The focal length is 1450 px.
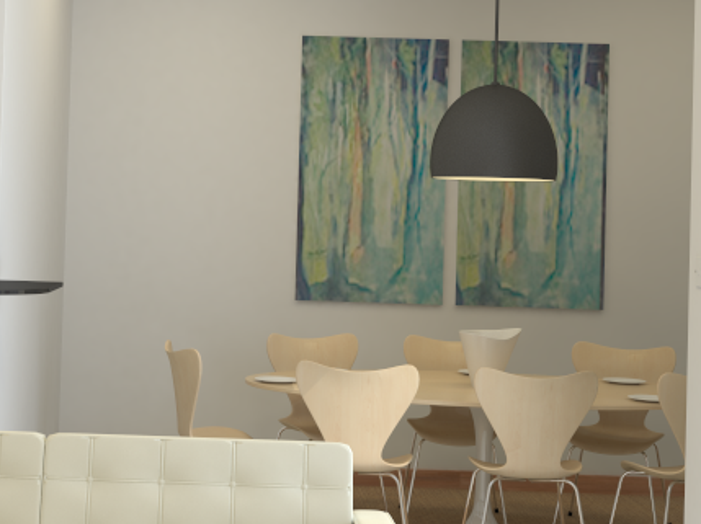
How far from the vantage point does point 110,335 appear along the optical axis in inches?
321

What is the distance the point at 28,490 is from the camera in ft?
11.9

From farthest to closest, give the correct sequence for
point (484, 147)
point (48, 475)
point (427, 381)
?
point (427, 381), point (484, 147), point (48, 475)

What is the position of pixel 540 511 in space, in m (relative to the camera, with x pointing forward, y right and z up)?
(7.81, 0.98, -1.30)

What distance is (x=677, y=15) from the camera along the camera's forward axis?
8374mm

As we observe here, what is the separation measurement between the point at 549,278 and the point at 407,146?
3.58 feet

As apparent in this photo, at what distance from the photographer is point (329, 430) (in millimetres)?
6139

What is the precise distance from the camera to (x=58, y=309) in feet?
25.8

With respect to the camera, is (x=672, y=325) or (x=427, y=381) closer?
(x=427, y=381)

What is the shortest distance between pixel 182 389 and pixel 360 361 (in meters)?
1.90

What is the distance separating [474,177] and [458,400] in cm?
104

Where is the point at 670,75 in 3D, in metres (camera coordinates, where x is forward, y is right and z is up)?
(8.38, 1.80, 1.06)

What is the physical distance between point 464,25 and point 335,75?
79 centimetres

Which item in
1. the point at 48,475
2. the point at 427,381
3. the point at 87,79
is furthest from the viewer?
the point at 87,79

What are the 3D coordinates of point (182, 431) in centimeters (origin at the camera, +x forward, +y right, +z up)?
(663, -77, -78)

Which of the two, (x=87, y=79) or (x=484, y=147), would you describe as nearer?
(x=484, y=147)

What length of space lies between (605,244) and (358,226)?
1.39m

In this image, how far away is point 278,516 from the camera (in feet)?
12.0

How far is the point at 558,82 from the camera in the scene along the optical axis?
831cm

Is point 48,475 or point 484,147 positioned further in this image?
point 484,147

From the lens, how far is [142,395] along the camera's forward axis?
818 cm

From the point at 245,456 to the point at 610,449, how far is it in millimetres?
3871

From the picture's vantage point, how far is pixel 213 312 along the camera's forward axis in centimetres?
820
